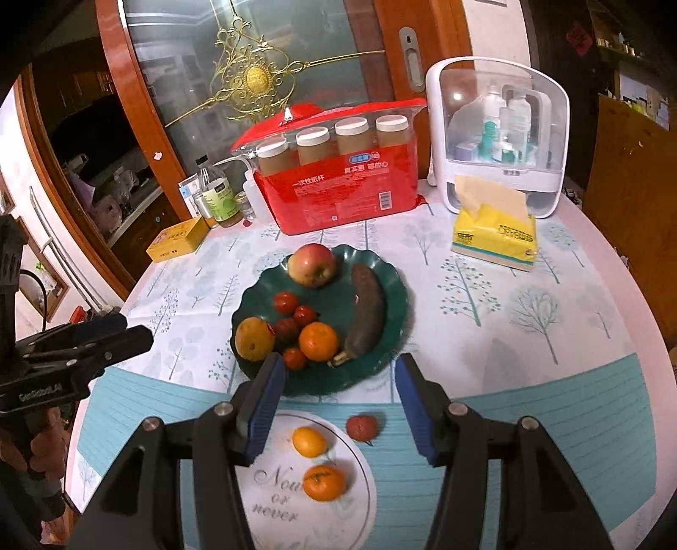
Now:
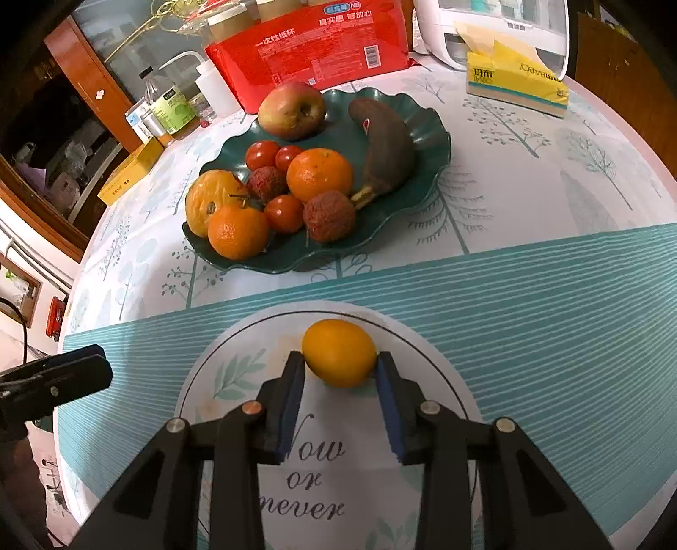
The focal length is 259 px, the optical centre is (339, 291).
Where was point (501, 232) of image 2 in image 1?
hidden
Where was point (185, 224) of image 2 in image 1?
[232, 341]
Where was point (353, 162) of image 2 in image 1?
[343, 326]
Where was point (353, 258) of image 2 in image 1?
[329, 394]
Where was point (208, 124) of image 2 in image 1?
[249, 223]
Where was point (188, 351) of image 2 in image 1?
hidden
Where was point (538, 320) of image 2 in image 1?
hidden
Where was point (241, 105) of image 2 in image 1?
[277, 224]
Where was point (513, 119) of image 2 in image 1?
[478, 283]
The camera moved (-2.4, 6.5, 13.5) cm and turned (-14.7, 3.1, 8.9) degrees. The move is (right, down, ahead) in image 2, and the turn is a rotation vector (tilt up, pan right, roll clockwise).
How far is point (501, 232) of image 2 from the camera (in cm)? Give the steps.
Match in image 1: hidden, so can't triangulate
Depth by eye ≈ 14.4 cm
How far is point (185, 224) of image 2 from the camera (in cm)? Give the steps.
Match in image 1: (232, 341)
Lens distortion: too large to triangulate
Depth by eye ≈ 18.9 cm
